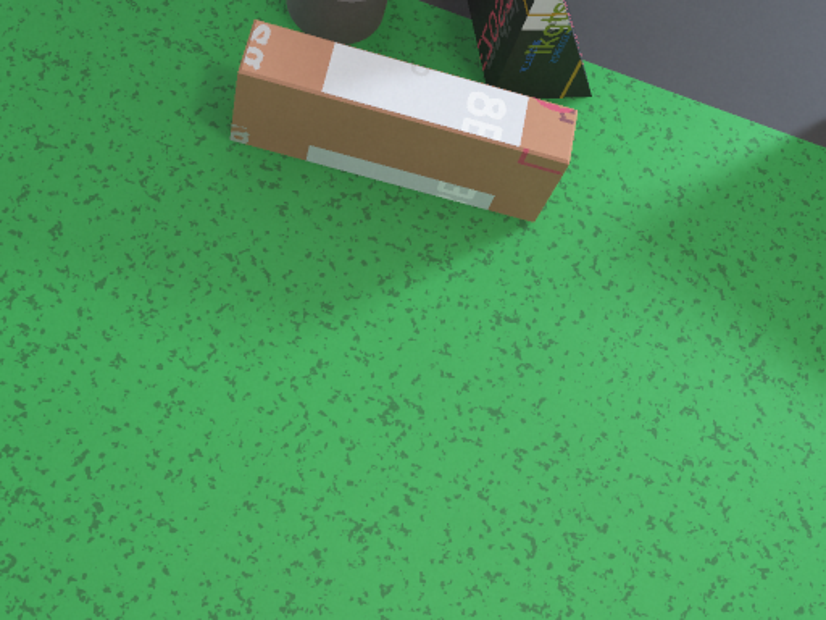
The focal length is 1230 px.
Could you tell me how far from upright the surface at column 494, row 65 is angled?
around 0°
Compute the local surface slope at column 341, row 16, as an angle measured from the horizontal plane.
around 90°
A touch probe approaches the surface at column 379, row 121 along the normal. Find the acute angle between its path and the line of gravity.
around 90°
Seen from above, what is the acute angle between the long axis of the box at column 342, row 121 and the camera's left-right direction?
around 11°
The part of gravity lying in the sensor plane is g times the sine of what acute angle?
around 27°
